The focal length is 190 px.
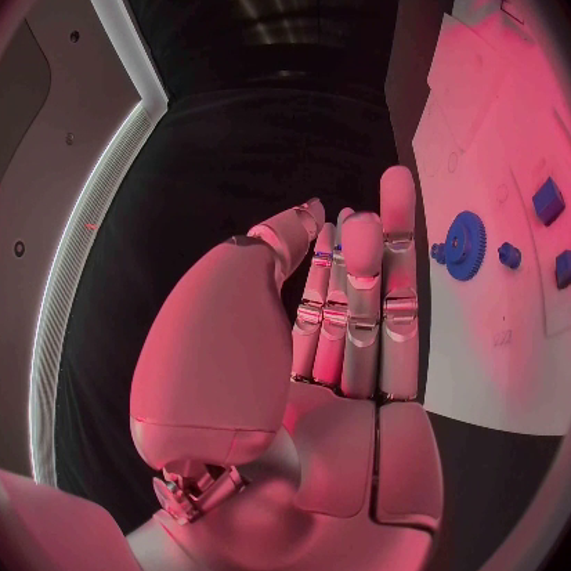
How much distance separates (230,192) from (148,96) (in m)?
1.255

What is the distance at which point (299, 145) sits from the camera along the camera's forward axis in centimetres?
75.3

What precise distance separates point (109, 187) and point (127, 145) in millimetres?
309

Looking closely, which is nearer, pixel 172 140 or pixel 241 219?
pixel 241 219

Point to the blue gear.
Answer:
(461, 245)

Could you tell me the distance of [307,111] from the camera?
81.3 centimetres

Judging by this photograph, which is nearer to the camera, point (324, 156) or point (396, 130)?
point (396, 130)

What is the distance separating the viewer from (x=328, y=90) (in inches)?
33.10

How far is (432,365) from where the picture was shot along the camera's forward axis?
19.2cm

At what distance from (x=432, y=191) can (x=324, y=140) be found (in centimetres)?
66.5

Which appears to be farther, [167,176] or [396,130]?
[167,176]

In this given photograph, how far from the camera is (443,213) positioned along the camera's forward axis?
19.2 cm

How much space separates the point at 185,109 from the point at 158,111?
32.6cm

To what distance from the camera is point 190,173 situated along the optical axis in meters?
0.825

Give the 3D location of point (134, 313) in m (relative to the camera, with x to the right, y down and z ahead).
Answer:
(-0.657, 0.107, 0.670)

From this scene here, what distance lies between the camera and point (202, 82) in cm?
103.5

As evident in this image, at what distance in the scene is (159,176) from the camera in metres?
0.873

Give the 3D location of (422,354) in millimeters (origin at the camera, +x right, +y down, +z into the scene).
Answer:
(187, 77, 216)
